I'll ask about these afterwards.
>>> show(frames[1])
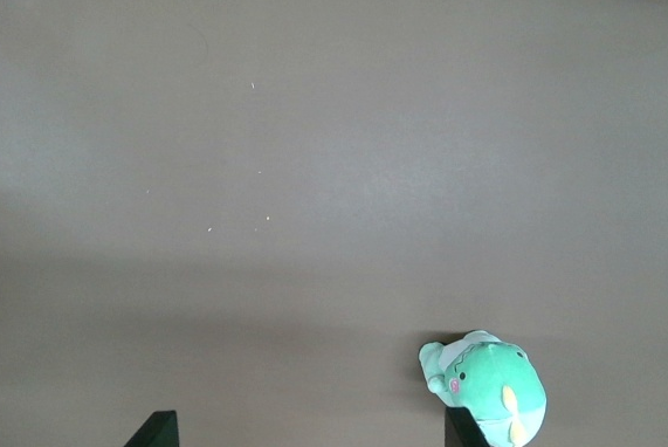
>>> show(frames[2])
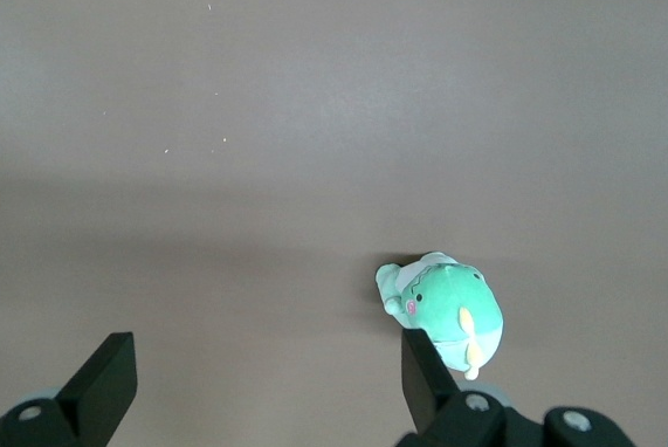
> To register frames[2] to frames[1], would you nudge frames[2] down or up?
Down.
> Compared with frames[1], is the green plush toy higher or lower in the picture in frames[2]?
Higher.
